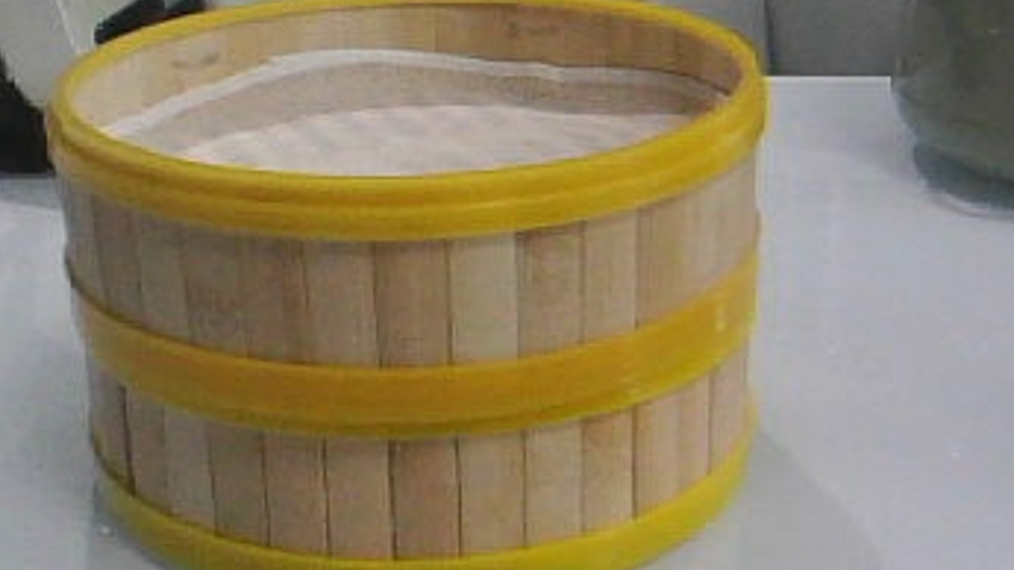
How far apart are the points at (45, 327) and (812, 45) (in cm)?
68.1
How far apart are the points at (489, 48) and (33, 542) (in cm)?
24.5
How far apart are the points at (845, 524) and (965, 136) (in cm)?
32.6
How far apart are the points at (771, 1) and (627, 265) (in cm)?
76.3
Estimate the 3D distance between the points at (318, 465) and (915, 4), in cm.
47.8
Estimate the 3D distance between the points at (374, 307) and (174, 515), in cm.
10.0
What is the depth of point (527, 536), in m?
0.398
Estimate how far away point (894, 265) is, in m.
0.650
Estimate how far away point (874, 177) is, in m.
0.770
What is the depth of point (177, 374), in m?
0.385
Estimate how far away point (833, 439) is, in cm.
50.2
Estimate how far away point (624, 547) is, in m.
0.413
